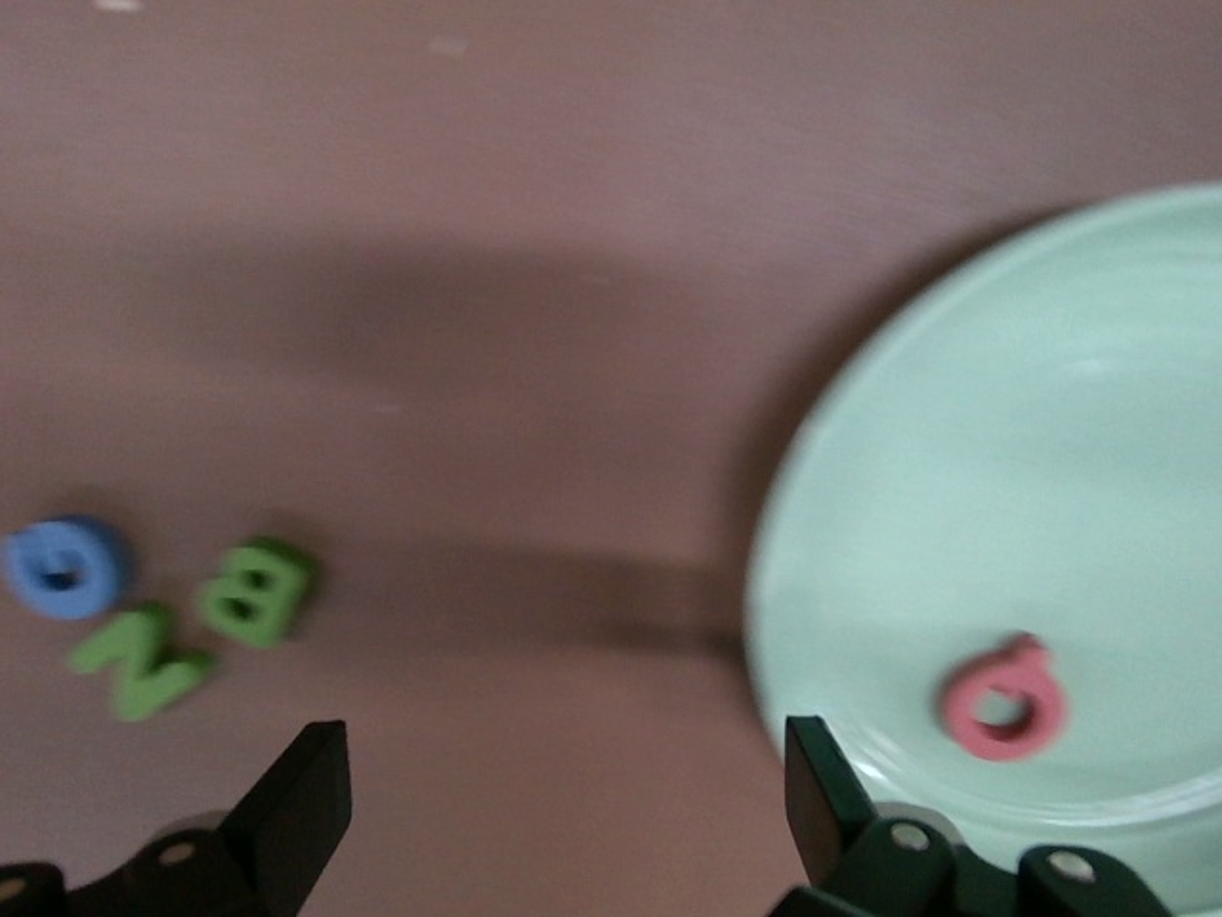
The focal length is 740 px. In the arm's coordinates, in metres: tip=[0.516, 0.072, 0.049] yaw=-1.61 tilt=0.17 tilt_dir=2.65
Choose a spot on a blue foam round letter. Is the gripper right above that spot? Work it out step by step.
Blue foam round letter: at (69, 562)
Where the gripper would land: (590, 615)
Gap right in the picture ≈ -0.156 m
Gap up in the picture ≈ 0.015 m
Picture right, in the arm's axes = (cos(yaw), sin(yaw)) = (cos(-1.61), sin(-1.61)) = (-0.039, -0.999)
Picture up, in the arm's axes = (-sin(yaw), cos(yaw)) = (0.999, -0.039)
Move = gap right · picture right + gap up · picture up = -0.156 · (-0.039, -0.999) + 0.015 · (0.999, -0.039) = (0.021, 0.155) m
Goal = tip + move = (0.516, 0.072) + (0.021, 0.155) = (0.537, 0.227) m
Length of the move = √(0.021² + 0.155²) = 0.156 m
Lined up (within 0.02 m)? 0.156 ≥ 0.02, so no
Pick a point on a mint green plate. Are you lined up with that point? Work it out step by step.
Mint green plate: at (1007, 469)
Where the gripper would land: (590, 615)
Gap right in the picture ≈ 0.112 m
Gap up in the picture ≈ 0.045 m
Picture right, in the arm's axes = (cos(yaw), sin(yaw)) = (cos(-1.61), sin(-1.61)) = (-0.039, -0.999)
Picture up, in the arm's axes = (-sin(yaw), cos(yaw)) = (0.999, -0.039)
Move = gap right · picture right + gap up · picture up = 0.112 · (-0.039, -0.999) + 0.045 · (0.999, -0.039) = (0.041, -0.114) m
Goal = tip + move = (0.516, 0.072) + (0.041, -0.114) = (0.557, -0.042) m
Length of the move = √(0.041² + (-0.114)²) = 0.121 m
Lined up (within 0.02 m)? 0.121 ≥ 0.02, so no
